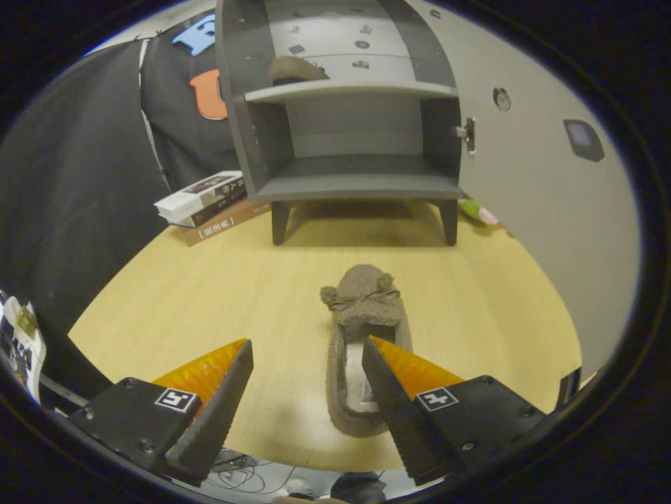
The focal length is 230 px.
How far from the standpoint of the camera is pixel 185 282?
34.4 cm

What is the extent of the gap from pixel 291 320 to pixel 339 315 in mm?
89

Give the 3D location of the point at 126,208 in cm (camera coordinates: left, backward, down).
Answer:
(85.1, -63.4, -22.7)

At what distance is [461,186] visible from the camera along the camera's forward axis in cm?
30.6

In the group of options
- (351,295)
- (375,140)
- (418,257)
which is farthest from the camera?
(375,140)

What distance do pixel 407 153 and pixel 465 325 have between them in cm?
47.7

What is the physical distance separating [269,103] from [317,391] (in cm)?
53.6

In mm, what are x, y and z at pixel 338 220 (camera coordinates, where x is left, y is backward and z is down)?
(-8, -504, -79)

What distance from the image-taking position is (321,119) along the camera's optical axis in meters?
0.482

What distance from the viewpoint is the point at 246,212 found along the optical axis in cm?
52.5

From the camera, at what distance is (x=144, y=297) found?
30.6 centimetres

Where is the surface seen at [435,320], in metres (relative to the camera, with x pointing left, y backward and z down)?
(-0.124, -0.250, 0.093)

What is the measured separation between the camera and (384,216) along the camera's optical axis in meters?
0.511

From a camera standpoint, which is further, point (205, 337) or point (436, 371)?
point (205, 337)

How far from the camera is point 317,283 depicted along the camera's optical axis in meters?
0.329

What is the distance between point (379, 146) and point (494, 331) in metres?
0.516

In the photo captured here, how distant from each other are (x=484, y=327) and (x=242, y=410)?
0.961ft

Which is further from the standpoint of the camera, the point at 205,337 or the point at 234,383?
the point at 205,337

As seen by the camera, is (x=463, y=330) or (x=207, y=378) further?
(x=463, y=330)

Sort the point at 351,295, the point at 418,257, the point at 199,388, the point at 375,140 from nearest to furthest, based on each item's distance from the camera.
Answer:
the point at 199,388 < the point at 351,295 < the point at 418,257 < the point at 375,140

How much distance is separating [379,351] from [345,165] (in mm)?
421

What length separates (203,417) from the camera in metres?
0.052

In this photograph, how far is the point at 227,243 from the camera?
45.4 cm
